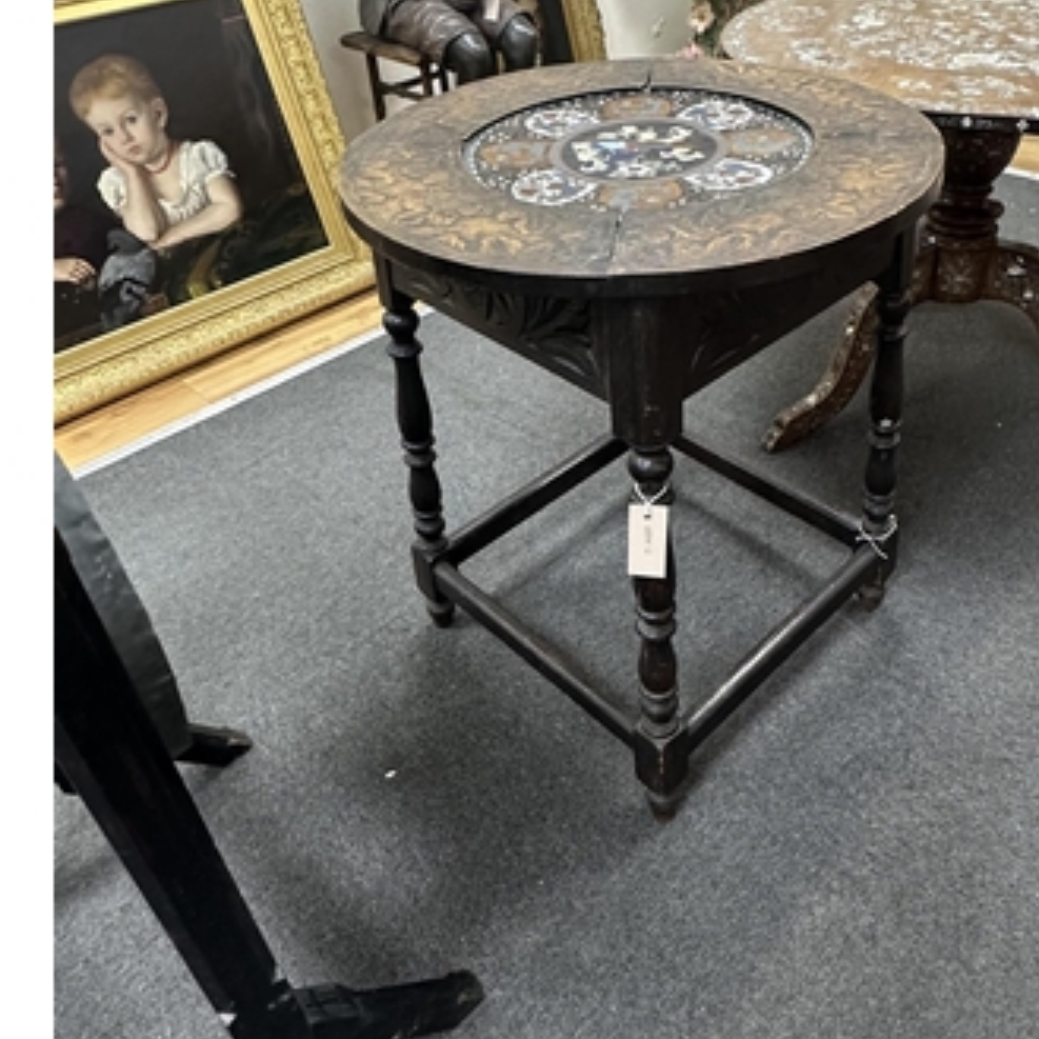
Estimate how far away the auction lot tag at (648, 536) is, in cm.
105.7
